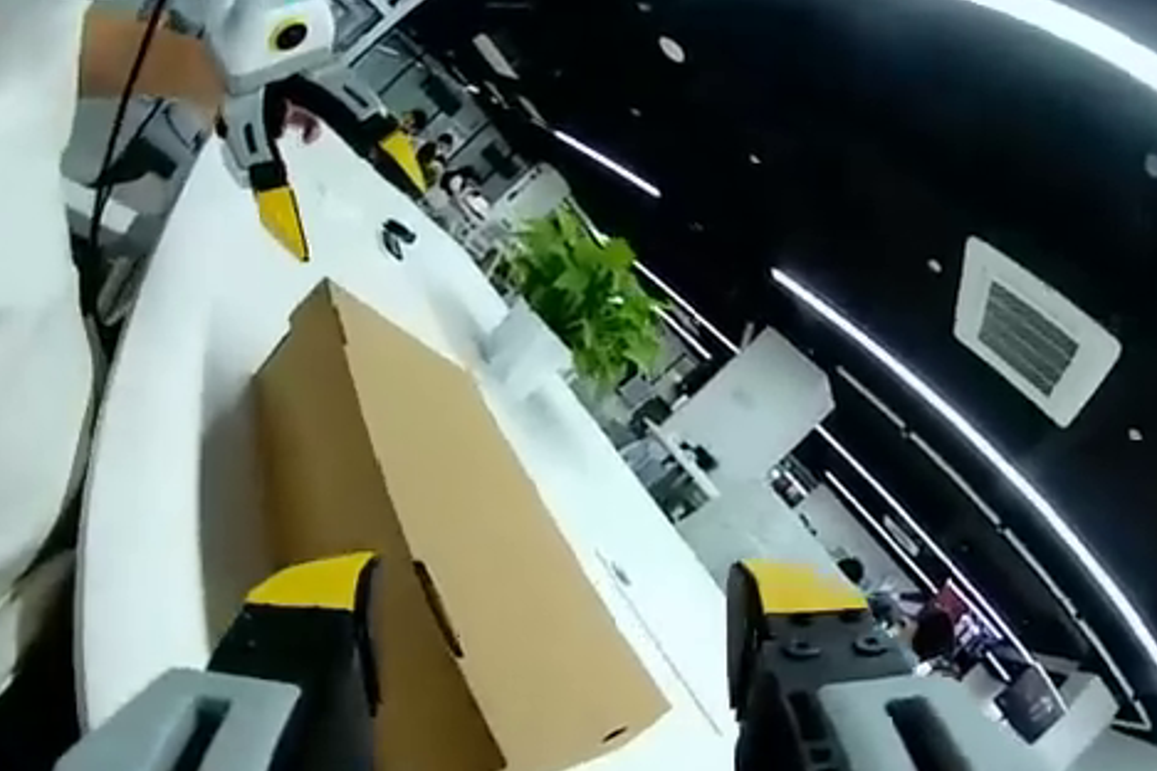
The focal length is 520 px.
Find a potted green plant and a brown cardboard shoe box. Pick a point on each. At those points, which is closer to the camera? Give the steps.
Potted green plant: pixel (577, 282), depth ≈ 87.6 cm
Brown cardboard shoe box: pixel (515, 680), depth ≈ 15.3 cm
Depths: 15.3 < 87.6
Closer to the camera: brown cardboard shoe box
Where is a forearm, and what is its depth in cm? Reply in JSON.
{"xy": [181, 72], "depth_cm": 30.4}
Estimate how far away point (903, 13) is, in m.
1.426
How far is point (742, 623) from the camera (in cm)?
8.5
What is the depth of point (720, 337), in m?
5.030
